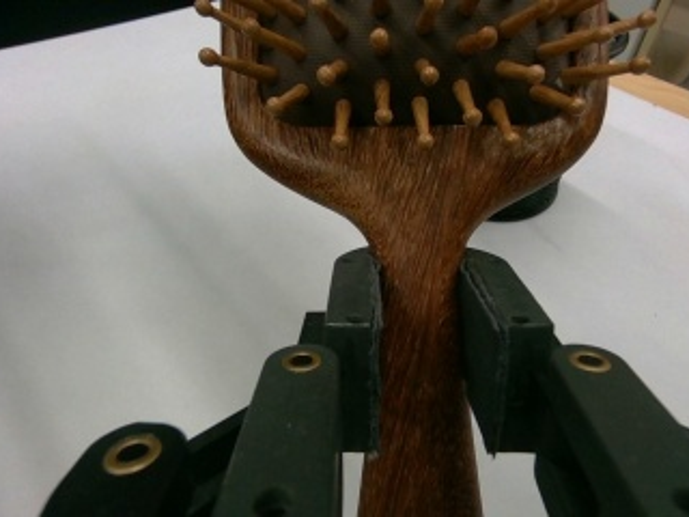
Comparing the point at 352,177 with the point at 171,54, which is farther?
the point at 171,54

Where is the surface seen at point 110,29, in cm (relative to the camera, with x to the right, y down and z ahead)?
(-21.8, -21.5, 45.2)

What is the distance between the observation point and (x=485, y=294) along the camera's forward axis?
0.079 meters

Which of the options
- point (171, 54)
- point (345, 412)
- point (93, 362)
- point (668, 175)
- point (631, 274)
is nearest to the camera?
point (345, 412)

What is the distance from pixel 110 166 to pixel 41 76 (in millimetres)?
152

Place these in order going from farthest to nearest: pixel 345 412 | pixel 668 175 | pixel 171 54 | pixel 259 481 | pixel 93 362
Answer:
pixel 171 54, pixel 668 175, pixel 93 362, pixel 345 412, pixel 259 481

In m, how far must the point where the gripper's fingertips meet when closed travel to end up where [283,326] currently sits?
0.121

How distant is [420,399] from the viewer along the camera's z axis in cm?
8.5

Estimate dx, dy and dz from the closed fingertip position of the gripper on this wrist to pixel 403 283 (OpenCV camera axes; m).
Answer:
(-0.005, -0.002, -0.023)

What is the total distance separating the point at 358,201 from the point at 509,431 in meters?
0.048

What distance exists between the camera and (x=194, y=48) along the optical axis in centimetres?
42.4

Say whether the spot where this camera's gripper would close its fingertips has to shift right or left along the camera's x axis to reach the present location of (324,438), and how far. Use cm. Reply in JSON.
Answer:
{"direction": "left", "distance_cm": 1.9}

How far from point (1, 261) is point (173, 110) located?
0.158 m

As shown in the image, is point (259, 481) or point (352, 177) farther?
point (352, 177)

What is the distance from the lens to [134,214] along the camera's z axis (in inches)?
10.84

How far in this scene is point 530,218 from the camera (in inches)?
10.50

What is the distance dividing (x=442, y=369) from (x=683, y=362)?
0.180 m

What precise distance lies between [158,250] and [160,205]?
0.037 meters

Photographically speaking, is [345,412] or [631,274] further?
[631,274]

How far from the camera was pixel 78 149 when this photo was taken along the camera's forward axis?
0.320m

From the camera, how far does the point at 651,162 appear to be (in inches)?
11.89

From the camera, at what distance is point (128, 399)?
0.198 metres

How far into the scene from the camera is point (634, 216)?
267mm

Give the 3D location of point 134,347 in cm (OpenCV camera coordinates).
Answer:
(-9.3, 4.0, 21.5)

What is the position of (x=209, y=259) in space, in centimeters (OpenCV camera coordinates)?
(-7.0, 0.1, 25.0)

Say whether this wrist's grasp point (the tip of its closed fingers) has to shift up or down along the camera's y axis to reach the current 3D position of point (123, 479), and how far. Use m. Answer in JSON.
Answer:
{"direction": "down", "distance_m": 0.018}

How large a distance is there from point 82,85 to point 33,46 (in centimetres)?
9.7
